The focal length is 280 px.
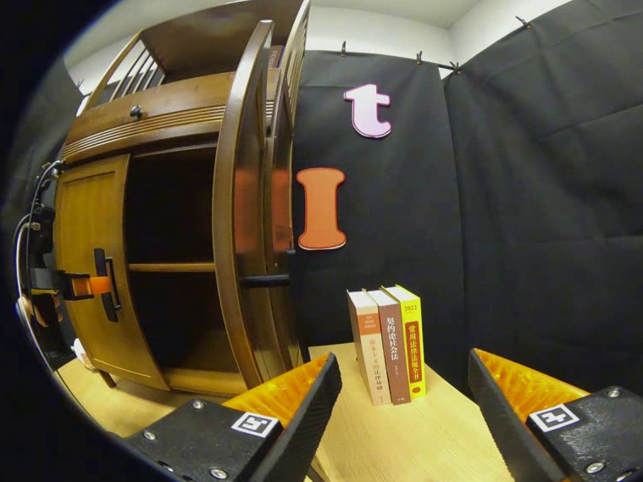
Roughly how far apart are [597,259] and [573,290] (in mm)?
142

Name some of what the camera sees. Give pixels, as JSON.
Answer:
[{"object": "light wooden table", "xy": [380, 443]}]

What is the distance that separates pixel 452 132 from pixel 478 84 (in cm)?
32.2

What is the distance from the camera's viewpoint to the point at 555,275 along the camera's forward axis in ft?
2.007

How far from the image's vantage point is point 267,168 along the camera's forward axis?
1.462ft

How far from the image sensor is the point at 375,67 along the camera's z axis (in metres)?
1.113

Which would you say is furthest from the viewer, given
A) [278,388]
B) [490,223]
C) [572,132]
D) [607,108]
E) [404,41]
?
[404,41]

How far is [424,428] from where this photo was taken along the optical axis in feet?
1.306

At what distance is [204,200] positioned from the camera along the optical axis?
85.4 cm

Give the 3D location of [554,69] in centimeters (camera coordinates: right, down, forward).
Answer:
(74.1, -69.3, 48.5)

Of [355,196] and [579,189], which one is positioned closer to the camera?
[579,189]

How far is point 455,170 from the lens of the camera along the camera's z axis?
1.077m

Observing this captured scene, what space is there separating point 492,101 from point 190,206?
1.291 metres

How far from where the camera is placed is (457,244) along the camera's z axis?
106.4 centimetres

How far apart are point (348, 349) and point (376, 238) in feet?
1.663

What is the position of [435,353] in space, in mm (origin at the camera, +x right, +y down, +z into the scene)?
(476, 592, 1052)

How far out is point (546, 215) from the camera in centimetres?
64.3

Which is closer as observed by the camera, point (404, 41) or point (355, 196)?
point (355, 196)
